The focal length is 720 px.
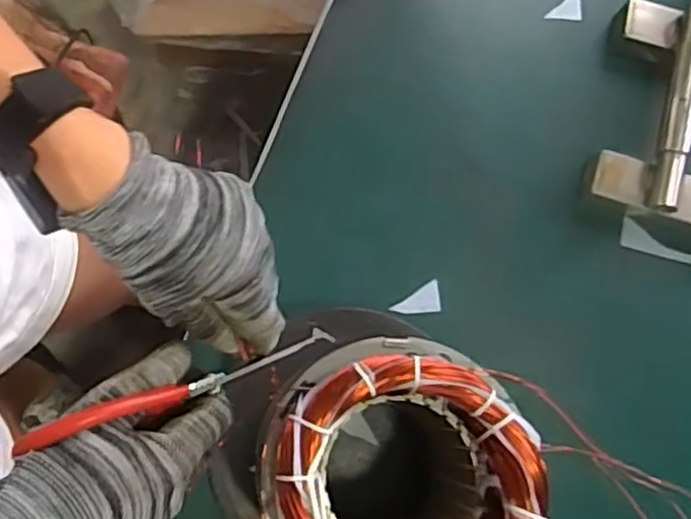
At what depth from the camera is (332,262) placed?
0.555 metres

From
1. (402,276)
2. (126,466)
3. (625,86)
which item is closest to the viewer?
(126,466)

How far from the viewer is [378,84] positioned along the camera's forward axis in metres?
0.593

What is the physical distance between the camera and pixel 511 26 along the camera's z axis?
623mm

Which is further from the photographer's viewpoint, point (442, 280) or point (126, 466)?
point (442, 280)

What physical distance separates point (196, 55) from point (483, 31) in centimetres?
83.4

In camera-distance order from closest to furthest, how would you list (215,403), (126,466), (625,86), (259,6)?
(126,466) < (215,403) < (625,86) < (259,6)

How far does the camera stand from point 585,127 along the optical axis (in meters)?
0.612

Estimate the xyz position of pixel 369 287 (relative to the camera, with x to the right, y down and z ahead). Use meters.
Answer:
(0.017, 0.021, 0.552)

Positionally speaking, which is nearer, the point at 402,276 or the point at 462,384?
the point at 462,384

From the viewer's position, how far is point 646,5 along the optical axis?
2.018 ft

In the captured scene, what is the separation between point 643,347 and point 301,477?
34.9cm

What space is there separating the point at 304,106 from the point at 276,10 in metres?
0.501

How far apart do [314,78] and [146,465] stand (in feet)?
1.167

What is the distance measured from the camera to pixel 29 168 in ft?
1.022

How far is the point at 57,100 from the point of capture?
0.299 meters

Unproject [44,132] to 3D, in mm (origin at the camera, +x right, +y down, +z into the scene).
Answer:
(-132, -56, 298)

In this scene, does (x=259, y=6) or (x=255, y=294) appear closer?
(x=255, y=294)

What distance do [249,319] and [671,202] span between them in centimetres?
37.1

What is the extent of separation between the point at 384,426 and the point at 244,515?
0.117 m

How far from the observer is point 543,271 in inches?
23.33

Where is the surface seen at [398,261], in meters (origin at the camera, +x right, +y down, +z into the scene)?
(0.039, 0.001, 0.564)

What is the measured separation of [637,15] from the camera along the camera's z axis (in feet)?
2.016
